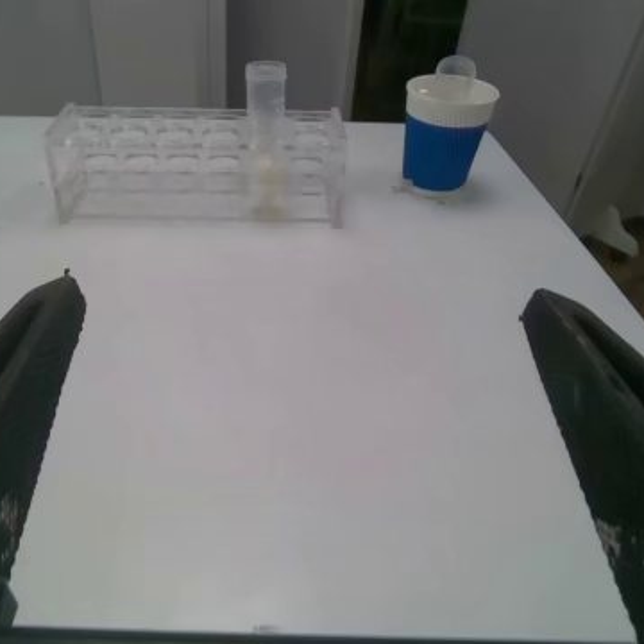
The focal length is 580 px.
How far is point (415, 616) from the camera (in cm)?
24.4
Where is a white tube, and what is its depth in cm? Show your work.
Location: (267, 133)
Edge pixels: (265, 61), (268, 220)
Size in the image = sqrt((268 - 265)**2 + (220 - 61)**2) = 159 px
Actual size ~ 12.4 cm
Distance from the camera = focal length * actual size / size in the image = 580 * 12.4 / 159 = 45.2 cm
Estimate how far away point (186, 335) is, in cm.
37.7
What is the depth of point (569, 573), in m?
0.259
